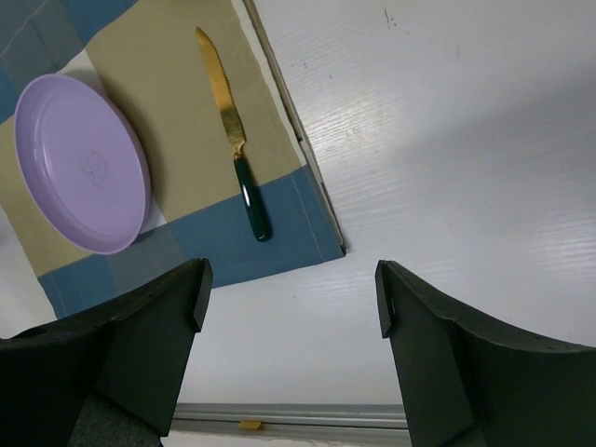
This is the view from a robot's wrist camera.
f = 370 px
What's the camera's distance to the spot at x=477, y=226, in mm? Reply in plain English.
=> The z-distance from the camera to the spot at x=477, y=226 is 282 mm.
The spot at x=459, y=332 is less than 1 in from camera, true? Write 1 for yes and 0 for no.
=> 0
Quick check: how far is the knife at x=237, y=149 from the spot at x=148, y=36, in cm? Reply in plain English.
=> The actual distance between the knife at x=237, y=149 and the spot at x=148, y=36 is close to 13.4 cm.
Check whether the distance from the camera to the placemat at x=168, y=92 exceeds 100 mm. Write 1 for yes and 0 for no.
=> 1
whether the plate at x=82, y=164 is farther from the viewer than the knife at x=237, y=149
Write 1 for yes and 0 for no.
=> 1
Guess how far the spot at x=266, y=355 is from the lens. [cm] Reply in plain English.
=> The depth of the spot at x=266, y=355 is 41.8 cm.
